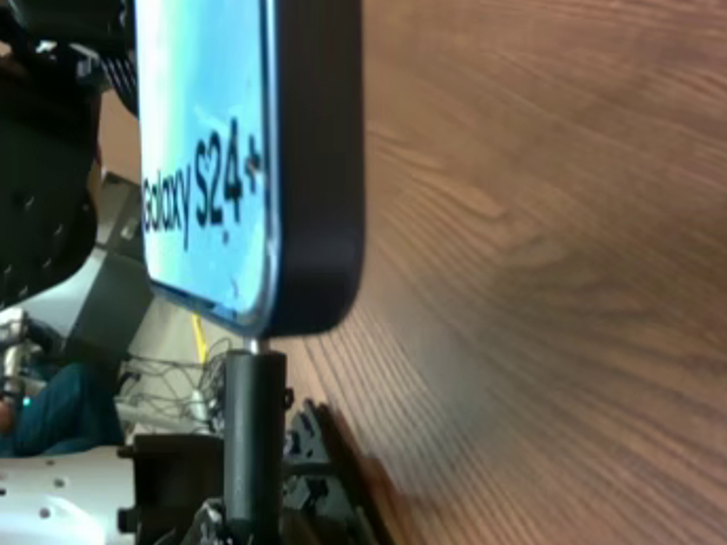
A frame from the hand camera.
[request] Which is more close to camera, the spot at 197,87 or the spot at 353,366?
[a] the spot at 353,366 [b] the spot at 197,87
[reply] b
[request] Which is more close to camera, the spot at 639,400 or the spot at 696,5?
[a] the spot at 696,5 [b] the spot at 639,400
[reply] b
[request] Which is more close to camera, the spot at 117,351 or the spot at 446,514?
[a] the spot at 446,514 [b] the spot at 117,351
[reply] a
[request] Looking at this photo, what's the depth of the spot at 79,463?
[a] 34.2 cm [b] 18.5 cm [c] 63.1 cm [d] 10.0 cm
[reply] a
